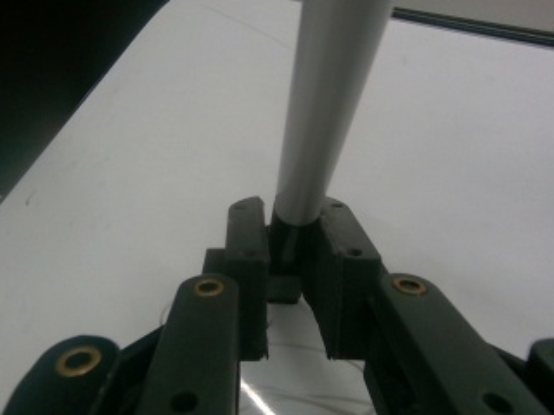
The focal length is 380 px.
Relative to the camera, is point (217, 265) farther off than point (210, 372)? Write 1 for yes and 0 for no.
1
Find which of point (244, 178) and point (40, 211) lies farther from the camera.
Point (40, 211)
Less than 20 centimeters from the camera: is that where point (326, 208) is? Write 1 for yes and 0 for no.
1
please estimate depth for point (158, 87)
18.9 centimeters
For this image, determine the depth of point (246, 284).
7.7 centimeters
